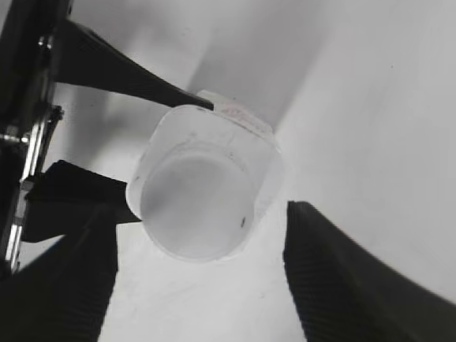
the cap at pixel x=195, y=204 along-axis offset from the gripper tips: 1.2cm.
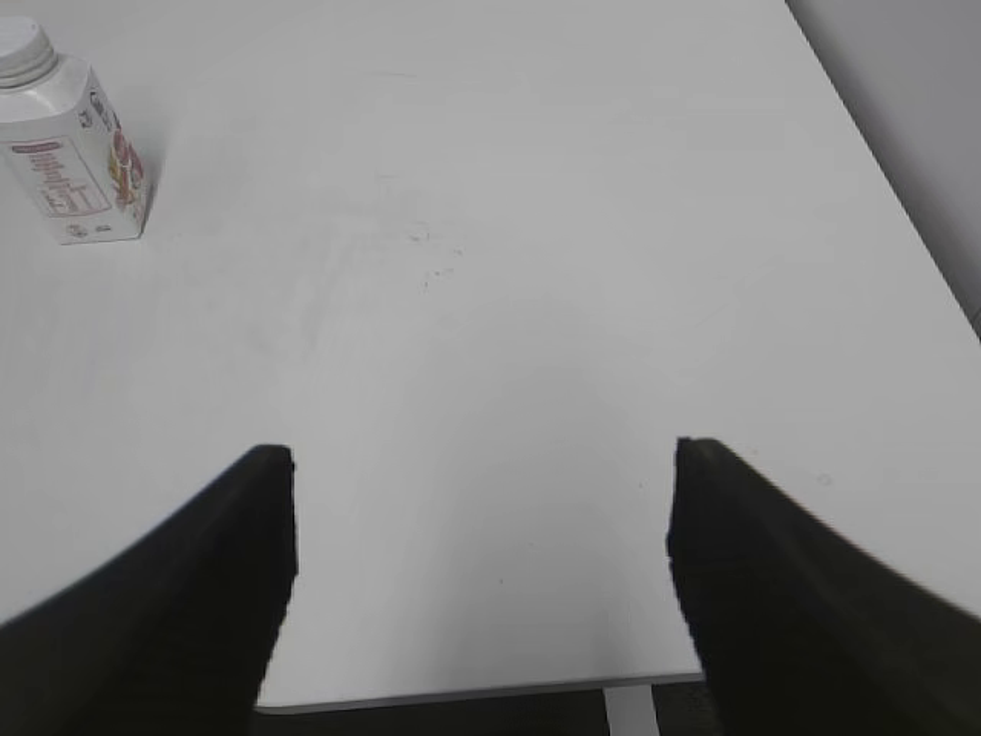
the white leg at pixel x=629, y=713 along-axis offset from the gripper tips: 13.0cm.
